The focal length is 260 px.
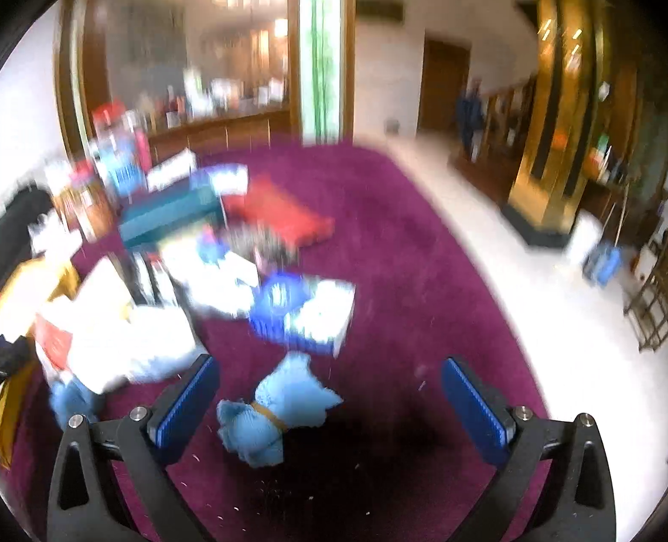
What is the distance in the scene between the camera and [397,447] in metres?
0.141

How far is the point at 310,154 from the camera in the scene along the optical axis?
0.569m

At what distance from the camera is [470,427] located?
2.96 inches

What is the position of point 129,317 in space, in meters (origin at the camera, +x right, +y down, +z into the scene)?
(-0.163, 0.036, 0.161)

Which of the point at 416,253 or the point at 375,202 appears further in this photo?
the point at 375,202

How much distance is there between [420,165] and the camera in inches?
103.94

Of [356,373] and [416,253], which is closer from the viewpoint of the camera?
[356,373]

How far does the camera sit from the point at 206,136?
103.0 centimetres

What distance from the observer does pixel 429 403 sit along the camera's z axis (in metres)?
0.164

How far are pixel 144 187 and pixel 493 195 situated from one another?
8.400 ft

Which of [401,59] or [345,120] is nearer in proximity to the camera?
[345,120]

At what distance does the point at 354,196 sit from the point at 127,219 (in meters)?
0.339

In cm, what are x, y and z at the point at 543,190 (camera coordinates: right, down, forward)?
(154.9, -61.4, 141.4)

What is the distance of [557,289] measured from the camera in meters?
1.248

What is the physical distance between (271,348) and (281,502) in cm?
12.1

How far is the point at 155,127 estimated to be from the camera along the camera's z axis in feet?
3.170

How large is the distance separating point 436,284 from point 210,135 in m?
1.233

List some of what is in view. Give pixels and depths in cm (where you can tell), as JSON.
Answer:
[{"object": "gold pillar", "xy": [553, 120]}, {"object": "red flat cushion", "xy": [281, 214], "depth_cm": 32.4}, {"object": "teal case", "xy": [169, 214], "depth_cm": 27.9}, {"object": "carpet", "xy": [418, 269], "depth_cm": 27.4}, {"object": "blue cloth roll", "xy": [276, 409], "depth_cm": 13.7}]
